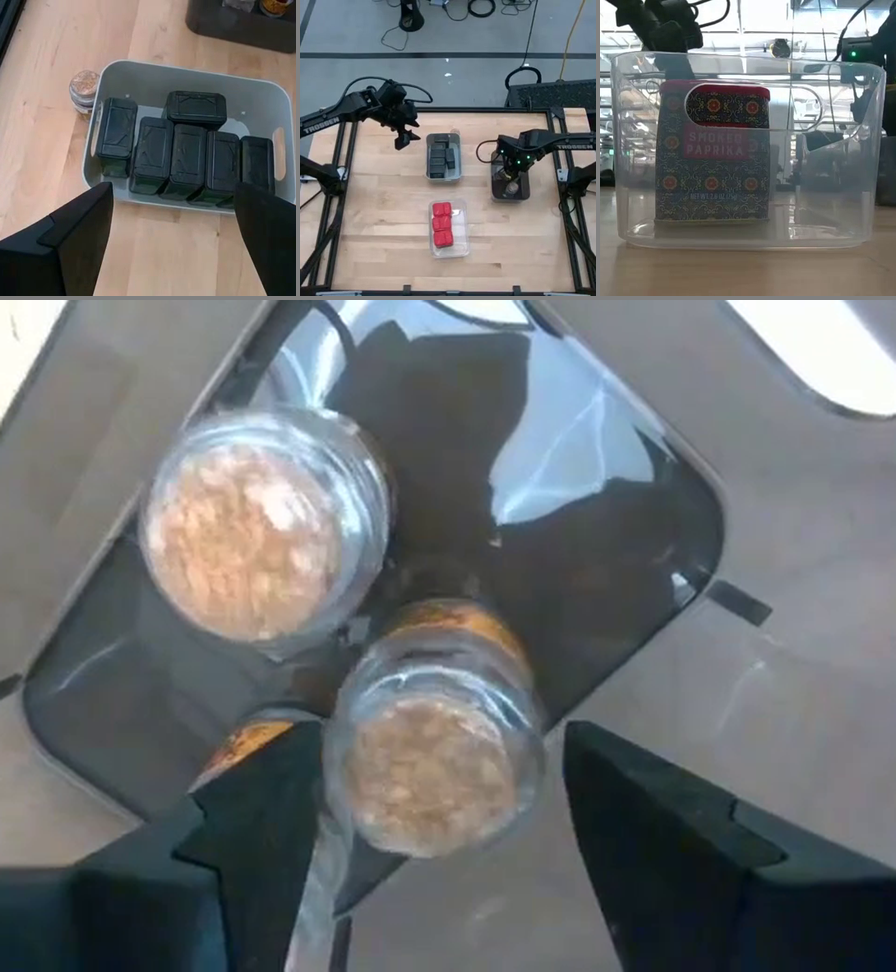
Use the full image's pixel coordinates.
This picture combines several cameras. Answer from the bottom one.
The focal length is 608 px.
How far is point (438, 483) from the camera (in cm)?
14.7
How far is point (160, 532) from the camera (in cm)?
9.3
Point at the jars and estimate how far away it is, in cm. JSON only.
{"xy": [270, 520], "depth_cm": 9.0}
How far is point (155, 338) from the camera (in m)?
0.142
